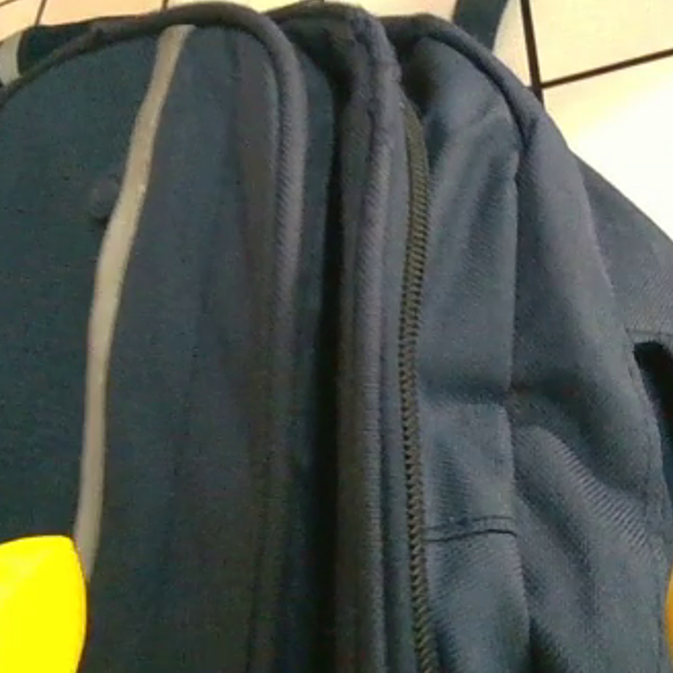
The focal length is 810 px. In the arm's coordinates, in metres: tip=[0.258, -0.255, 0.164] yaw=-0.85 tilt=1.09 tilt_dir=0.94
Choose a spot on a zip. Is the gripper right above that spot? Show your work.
Zip: at (411, 413)
Where the gripper would land: (506, 667)
Gap right in the image ≈ -0.007 m
Gap up in the image ≈ 0.038 m
Image right, in the arm's axes = (cos(yaw), sin(yaw)) = (cos(-0.85), sin(-0.85)) = (0.660, -0.751)
Image up, in the arm's axes = (-sin(yaw), cos(yaw)) = (0.751, 0.660)
Move = gap right × image right + gap up × image up = -0.007 × (0.660, -0.751) + 0.038 × (0.751, 0.660) = (0.024, 0.030) m
Goal = tip + move = (0.258, -0.255) + (0.024, 0.030) = (0.282, -0.225) m
Distance to move = √(0.024² + 0.030²) = 0.038 m
Lined up (within 0.02 m)? 0.038 ≥ 0.02, so no
